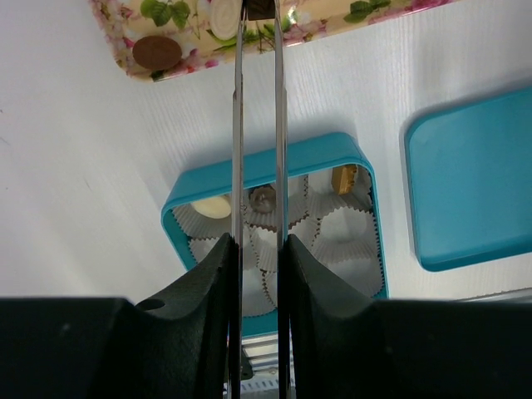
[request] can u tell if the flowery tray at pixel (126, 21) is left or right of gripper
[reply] left
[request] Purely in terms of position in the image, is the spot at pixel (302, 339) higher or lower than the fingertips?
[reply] lower
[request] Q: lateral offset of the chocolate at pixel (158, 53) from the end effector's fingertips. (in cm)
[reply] left by 8 centimeters
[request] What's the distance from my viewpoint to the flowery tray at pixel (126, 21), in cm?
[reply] 25 centimeters
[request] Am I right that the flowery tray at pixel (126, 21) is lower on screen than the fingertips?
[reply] no
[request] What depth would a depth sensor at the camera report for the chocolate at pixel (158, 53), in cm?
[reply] 24 centimeters
